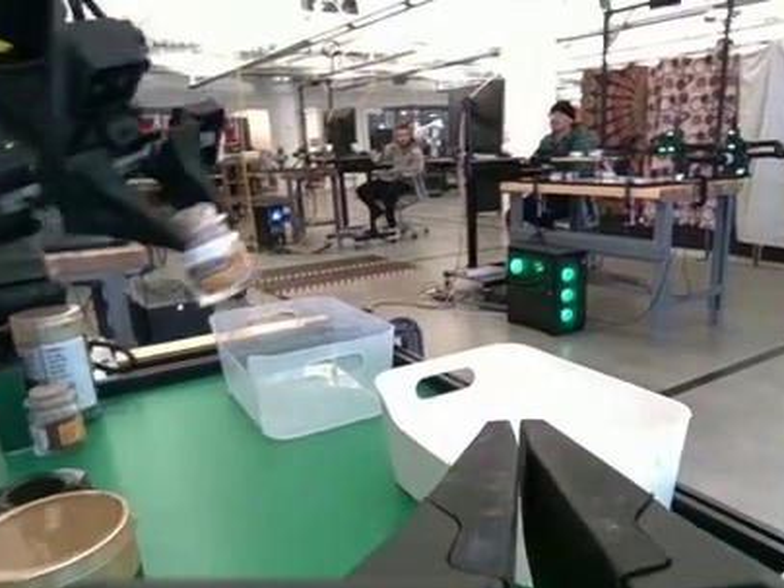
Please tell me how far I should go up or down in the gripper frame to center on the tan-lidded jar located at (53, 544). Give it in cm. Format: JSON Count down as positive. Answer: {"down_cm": 10.9}
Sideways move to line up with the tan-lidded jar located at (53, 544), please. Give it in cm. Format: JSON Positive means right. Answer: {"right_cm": -17.0}
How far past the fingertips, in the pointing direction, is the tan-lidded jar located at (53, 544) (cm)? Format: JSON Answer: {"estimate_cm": 11.4}
